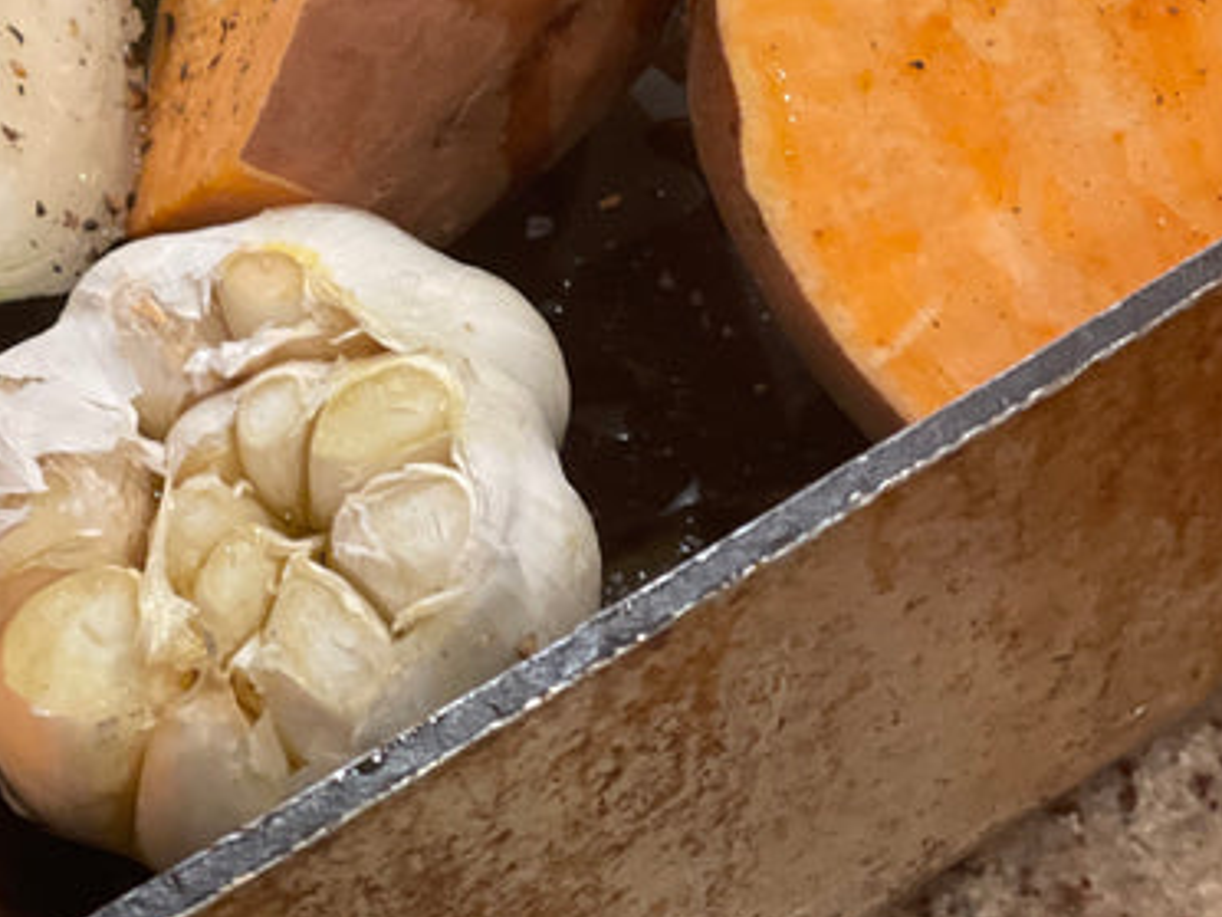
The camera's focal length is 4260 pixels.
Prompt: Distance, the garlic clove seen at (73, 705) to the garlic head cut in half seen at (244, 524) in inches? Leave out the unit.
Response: 0.8

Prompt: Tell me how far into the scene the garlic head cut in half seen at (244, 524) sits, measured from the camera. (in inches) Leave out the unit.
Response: 14.2

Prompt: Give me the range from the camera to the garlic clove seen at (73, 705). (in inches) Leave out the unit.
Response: 13.9

